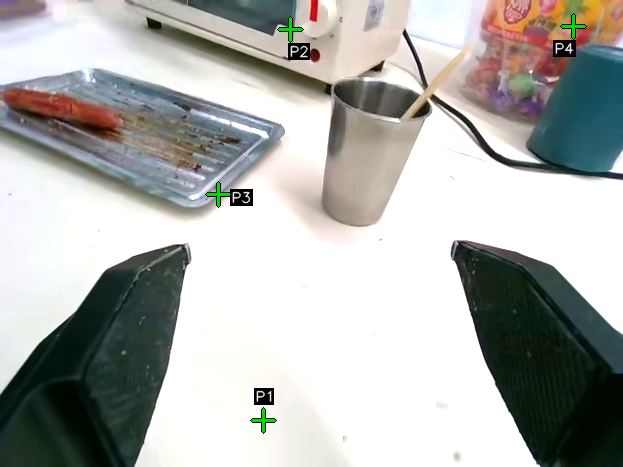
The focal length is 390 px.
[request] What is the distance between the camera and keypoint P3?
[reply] approximately 280 mm
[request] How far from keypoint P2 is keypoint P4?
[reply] approximately 318 mm
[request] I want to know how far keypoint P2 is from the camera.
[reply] approximately 419 mm
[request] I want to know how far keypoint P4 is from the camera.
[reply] approximately 424 mm
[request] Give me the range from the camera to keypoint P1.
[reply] approximately 167 mm
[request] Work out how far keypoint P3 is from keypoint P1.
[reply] approximately 164 mm
